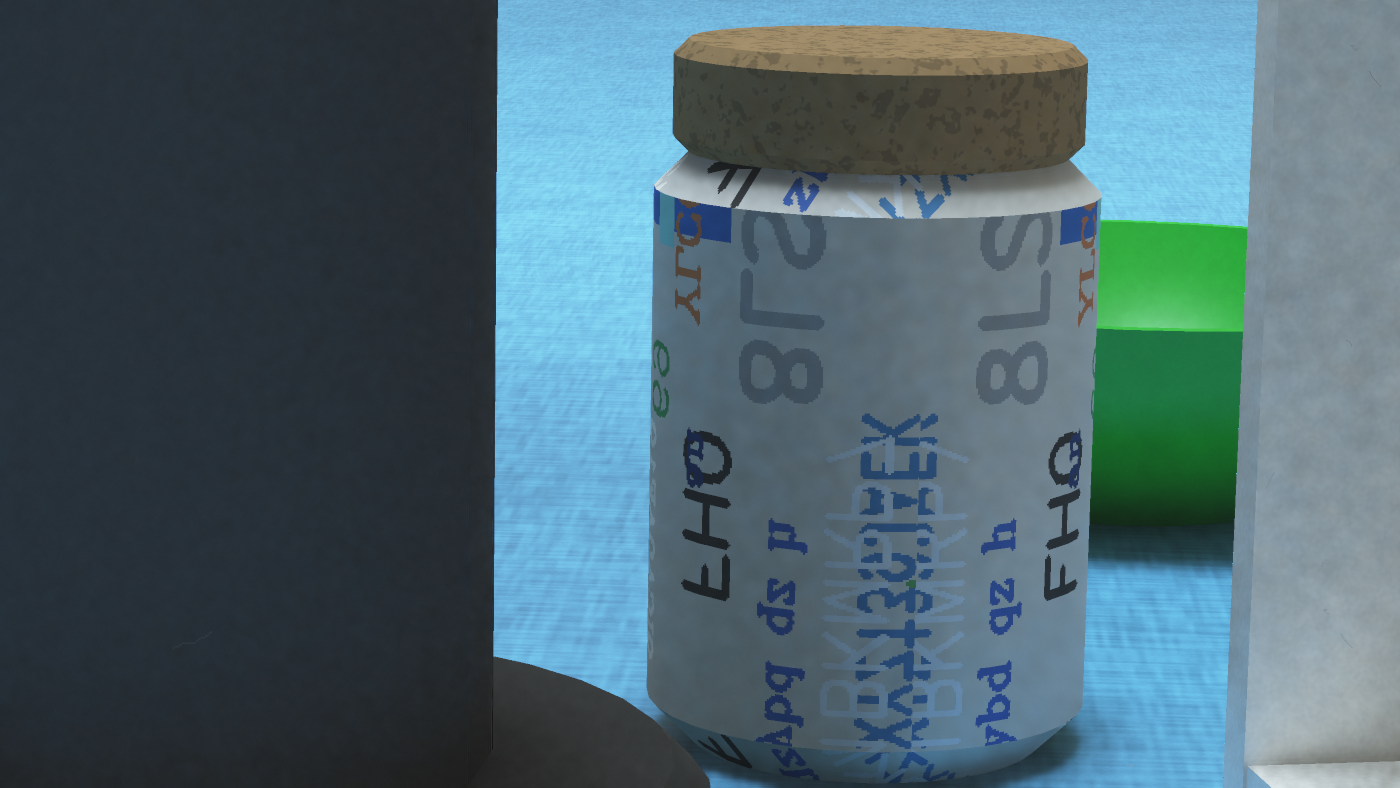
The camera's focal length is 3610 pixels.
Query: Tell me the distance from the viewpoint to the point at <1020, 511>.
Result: 473 millimeters
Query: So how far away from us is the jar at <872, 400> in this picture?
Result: 464 millimeters
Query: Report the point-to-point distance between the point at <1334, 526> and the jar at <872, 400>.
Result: 61 millimeters
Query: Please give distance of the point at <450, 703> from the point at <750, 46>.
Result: 149 millimeters
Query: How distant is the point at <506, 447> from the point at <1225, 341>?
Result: 163 millimeters
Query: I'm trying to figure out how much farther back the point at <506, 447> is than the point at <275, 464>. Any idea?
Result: 370 millimeters
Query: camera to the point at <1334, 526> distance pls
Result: 458 millimeters
